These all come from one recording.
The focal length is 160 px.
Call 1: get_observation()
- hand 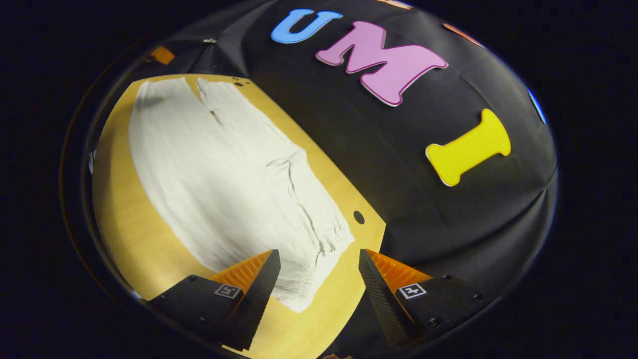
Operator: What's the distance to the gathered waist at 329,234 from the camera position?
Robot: 37.2 centimeters
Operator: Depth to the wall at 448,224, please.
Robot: 41.5 centimeters
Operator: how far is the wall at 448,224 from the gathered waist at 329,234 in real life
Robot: 44.4 centimeters
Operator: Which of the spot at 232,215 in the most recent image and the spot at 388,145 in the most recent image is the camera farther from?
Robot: the spot at 388,145 in the most recent image
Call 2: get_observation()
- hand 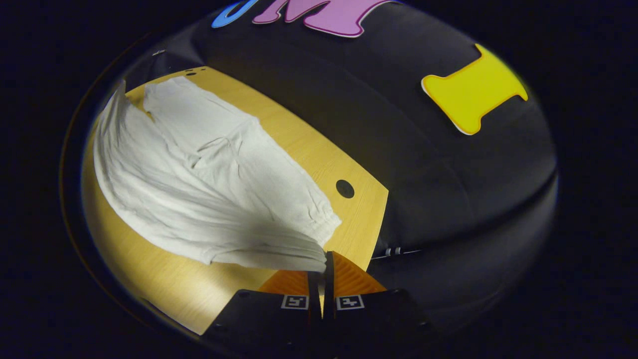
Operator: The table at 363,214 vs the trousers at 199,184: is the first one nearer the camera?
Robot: no
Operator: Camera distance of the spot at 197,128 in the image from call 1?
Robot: 30.5 centimeters
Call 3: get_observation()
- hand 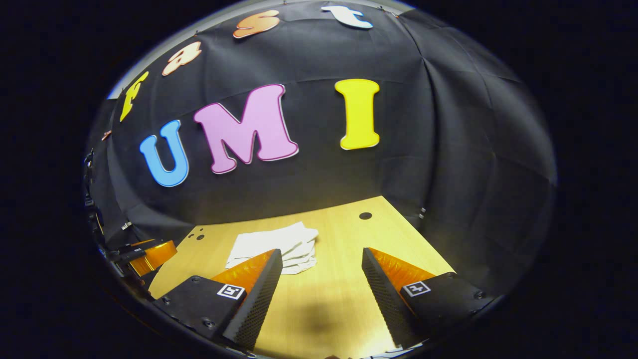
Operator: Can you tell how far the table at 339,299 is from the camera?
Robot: 29.7 centimeters
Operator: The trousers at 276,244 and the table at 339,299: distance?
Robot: 30.0 centimeters
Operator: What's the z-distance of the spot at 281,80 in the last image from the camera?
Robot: 41.5 centimeters
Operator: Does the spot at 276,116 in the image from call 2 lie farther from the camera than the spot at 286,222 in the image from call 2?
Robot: yes
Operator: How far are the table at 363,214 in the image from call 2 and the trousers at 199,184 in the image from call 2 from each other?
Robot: 36.0 centimeters
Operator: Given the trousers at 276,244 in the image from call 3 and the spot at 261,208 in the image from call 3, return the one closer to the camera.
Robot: the trousers at 276,244 in the image from call 3
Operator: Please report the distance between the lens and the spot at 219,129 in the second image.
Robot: 28.2 centimeters
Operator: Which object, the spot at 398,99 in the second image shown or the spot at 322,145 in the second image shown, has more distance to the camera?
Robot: the spot at 322,145 in the second image shown
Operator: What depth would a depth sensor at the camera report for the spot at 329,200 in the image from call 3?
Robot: 71.0 centimeters
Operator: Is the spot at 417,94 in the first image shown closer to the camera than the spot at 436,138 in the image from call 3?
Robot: yes
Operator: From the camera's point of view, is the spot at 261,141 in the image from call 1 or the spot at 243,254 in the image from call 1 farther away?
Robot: the spot at 261,141 in the image from call 1
